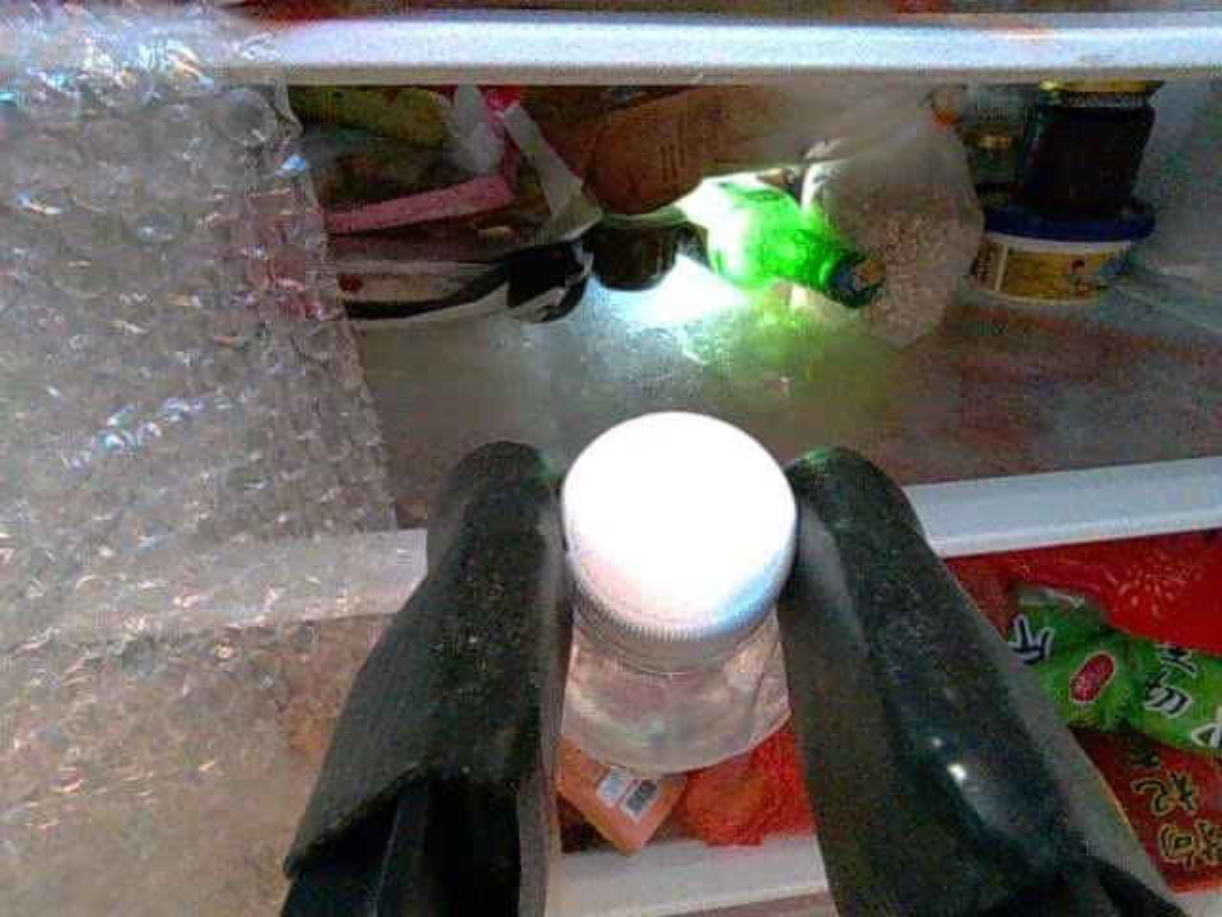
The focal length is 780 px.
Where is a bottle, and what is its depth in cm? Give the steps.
Location: (760, 243)
Endpoints: (754, 287), (801, 211)
Span in the image = sqrt((801 - 754)^2 + (287 - 211)^2) = 89 px
Real span ≈ 5.6 cm
Distance = focal length * real span / span in the image = 780 * 5.6 / 89 = 49.1 cm
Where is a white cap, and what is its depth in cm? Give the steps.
Location: (676, 505)
Endpoints: (665, 412), (699, 662)
Span in the image = sqrt((699 - 665)^2 + (662 - 412)^2) = 252 px
Real span ≈ 2.9 cm
Distance = focal length * real span / span in the image = 780 * 2.9 / 252 = 9.0 cm
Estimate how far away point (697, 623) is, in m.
0.083
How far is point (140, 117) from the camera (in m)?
0.143
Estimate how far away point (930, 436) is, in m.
0.366
